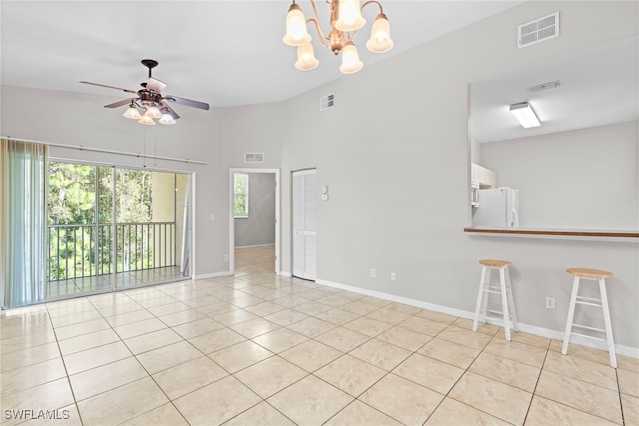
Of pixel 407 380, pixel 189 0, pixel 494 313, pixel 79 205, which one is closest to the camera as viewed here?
pixel 407 380

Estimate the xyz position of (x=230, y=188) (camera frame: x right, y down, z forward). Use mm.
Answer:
(-1871, -512, 6129)

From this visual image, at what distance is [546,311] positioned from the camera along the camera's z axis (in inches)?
120

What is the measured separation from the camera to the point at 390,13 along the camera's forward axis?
317 cm

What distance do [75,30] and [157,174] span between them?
314cm

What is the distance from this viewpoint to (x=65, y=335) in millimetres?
3166

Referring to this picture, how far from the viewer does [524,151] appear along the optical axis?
20.0 ft

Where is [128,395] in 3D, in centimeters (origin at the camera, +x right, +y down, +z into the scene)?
(-138, 131, 211)

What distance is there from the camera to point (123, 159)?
16.3 feet

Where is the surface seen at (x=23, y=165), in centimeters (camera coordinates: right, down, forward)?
(-412, -66, 407)

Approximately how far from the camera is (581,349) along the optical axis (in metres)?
2.76

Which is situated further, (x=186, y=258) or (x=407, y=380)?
(x=186, y=258)

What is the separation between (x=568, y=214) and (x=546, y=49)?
3.93 metres

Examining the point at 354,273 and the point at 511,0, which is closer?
the point at 511,0

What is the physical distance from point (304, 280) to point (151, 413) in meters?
3.76

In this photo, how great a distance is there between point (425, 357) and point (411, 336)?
448 mm

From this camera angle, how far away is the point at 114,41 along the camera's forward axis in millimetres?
3441

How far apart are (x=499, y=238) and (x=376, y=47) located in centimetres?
253

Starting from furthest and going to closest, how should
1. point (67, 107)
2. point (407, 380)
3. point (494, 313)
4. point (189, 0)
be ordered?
1. point (67, 107)
2. point (494, 313)
3. point (189, 0)
4. point (407, 380)

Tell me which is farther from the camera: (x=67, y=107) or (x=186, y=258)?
(x=186, y=258)

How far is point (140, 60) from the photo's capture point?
154 inches

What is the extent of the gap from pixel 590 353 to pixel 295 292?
3.57 meters

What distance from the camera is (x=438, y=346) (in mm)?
2842
